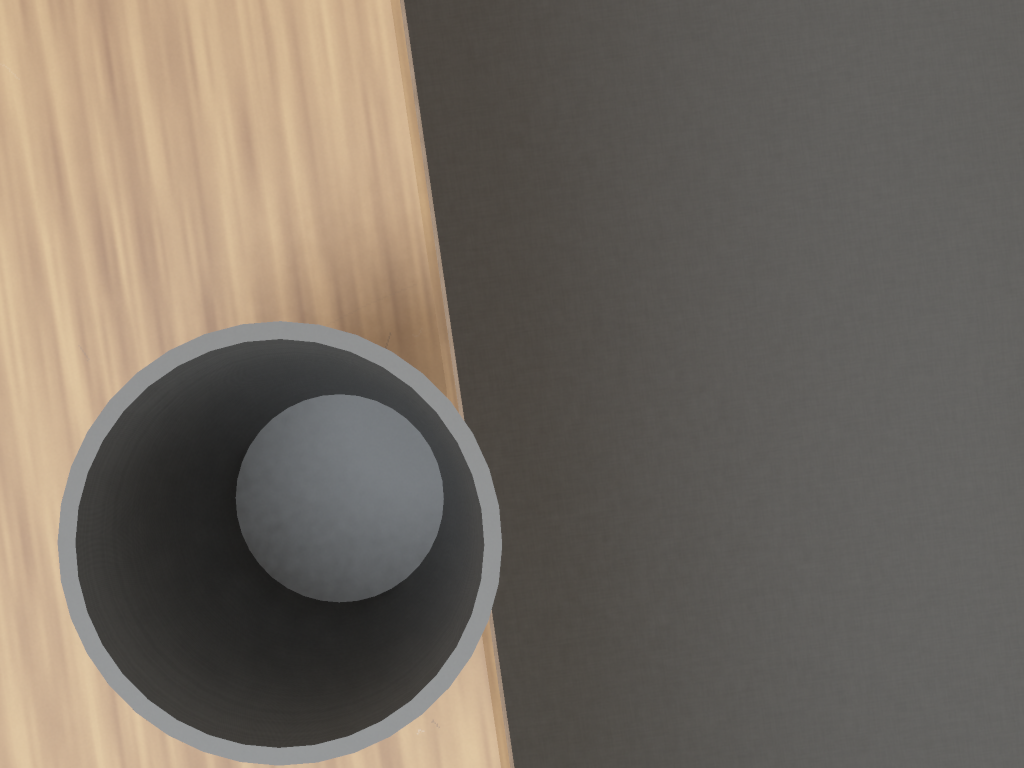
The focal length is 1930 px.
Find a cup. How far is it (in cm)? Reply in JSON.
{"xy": [279, 543], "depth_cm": 42.9}
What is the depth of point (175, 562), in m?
0.38
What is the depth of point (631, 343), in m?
1.14
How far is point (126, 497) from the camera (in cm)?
35.0
